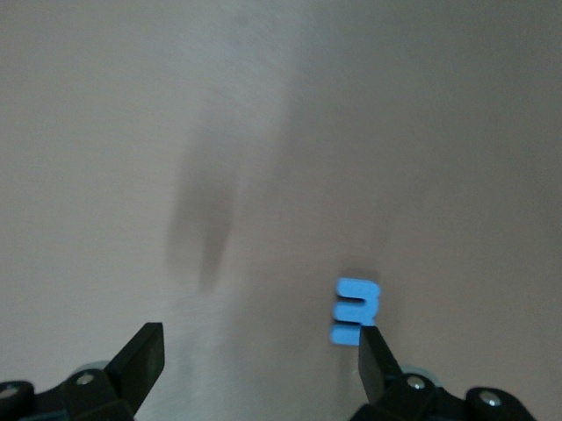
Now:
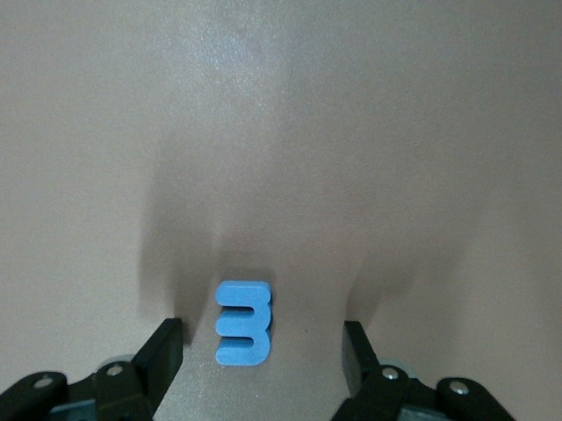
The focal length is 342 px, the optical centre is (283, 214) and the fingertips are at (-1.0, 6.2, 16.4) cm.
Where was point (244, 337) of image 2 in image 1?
[355, 322]
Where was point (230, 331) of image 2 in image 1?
[346, 316]
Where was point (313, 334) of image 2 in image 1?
[404, 324]
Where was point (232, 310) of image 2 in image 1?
[348, 300]
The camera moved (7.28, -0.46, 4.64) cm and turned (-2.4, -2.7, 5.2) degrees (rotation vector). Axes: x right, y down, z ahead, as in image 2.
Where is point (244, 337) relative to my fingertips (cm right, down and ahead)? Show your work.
Match in image 1: (355, 322)
Lens distortion: small
Corrected for the turn = (355, 322) rotated by (2.4, 2.7, -5.2) degrees = (380, 300)
Disparity in x = 380 - 244 = 136 px
Pixels from centre = 380 - 283 = 97 px
Depth = (focal length * move right - pixels from centre * move ahead) / disparity = (342 * 7.28 - 97 * 4.64) / 136 = (2489.76 - 450.08) / 136 = 2039.68 / 136 = 15.0 cm
Right of the camera = (x - centre x) * depth / focal length = (244 - 283) * 15.0 / 342 = -1.7 cm
Down from the camera = (y - centre y) * depth / focal length = (337 - 214) * 15.0 / 342 = 5.4 cm
Offset = (right, down, depth) - fingertips = (-1.7, 5.4, 15.0) - (-1.0, 6.2, 16.4) = (-0.7, -0.8, -1.4) cm
Is that point where the fingertips would close? yes
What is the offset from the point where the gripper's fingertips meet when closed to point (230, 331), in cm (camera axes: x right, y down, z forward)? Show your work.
Match in image 1: (346, 316)
Lens distortion: small
Corrected for the turn = (346, 316) rotated by (2.4, 2.7, -5.2) degrees = (370, 295)
Disparity in x = 370 - 230 = 140 px
Pixels from centre = 370 - 283 = 87 px
Depth = (focal length * move right - pixels from centre * move ahead) / disparity = (342 * 7.28 - 87 * 4.64) / 140 = (2489.76 - 403.68) / 140 = 2086.08 / 140 = 14.9 cm
Right of the camera = (x - centre x) * depth / focal length = (230 - 283) * 14.9 / 342 = -2.3 cm
Down from the camera = (y - centre y) * depth / focal length = (331 - 214) * 14.9 / 342 = 5.1 cm
Offset = (right, down, depth) - fingertips = (-2.3, 5.1, 14.9) - (-1.0, 6.2, 16.4) = (-1.3, -1.1, -1.5) cm
Is that point where the fingertips would close? maybe
